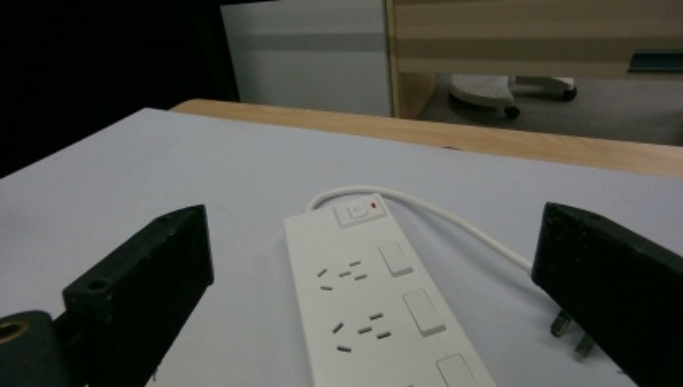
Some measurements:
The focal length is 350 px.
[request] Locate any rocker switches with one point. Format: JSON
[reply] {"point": [422, 315]}
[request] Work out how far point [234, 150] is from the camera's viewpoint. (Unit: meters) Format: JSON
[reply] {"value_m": 0.452}
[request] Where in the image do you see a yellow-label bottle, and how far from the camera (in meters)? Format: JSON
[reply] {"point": null, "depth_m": null}
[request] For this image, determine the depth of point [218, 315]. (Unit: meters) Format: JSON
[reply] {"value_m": 0.249}
